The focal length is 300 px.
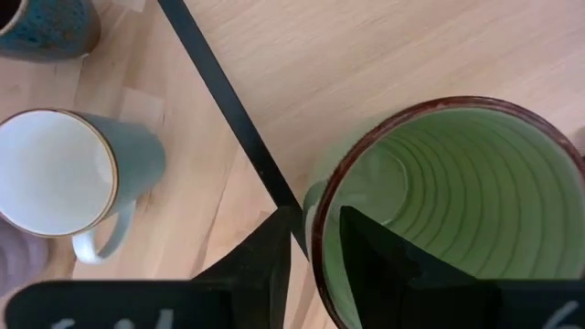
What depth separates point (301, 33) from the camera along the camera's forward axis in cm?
17.7

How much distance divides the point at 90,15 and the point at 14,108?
142 millimetres

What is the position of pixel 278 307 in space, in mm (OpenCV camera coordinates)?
(-3, 34, 72)

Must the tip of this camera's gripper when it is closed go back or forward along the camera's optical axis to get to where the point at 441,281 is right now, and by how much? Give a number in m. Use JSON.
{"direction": "back", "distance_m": 0.053}

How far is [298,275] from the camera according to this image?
357 mm

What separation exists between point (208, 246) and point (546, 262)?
31.2 cm

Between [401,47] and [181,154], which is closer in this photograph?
[401,47]

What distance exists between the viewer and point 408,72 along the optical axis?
183 mm

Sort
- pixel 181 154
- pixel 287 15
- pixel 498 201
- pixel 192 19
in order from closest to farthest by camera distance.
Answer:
pixel 498 201 → pixel 192 19 → pixel 287 15 → pixel 181 154

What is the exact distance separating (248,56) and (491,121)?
0.434 ft

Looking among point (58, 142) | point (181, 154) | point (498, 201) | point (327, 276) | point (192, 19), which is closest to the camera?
point (327, 276)

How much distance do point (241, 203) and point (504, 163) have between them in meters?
0.271

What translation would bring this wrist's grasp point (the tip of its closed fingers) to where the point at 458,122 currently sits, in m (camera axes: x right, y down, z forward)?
(0.050, -0.034, -0.003)

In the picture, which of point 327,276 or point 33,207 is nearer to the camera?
point 327,276

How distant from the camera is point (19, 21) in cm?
20.7

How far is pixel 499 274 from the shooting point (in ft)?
0.380

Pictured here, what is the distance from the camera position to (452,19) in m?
0.180

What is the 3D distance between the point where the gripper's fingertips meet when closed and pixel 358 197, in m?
0.089

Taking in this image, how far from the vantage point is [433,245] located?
0.497 feet

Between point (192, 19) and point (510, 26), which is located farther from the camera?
point (510, 26)

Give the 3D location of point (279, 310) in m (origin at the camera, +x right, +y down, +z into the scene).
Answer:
(-0.002, 0.036, 0.074)

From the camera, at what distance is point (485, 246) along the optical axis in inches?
4.95

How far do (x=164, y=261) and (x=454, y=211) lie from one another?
319 millimetres

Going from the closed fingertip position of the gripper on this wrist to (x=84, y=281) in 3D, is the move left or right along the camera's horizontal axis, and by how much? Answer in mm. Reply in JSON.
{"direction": "left", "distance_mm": 35}

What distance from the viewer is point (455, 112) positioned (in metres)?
0.090

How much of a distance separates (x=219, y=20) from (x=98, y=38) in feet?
0.700

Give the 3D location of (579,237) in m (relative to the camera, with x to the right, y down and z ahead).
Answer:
(0.094, 0.023, 0.095)
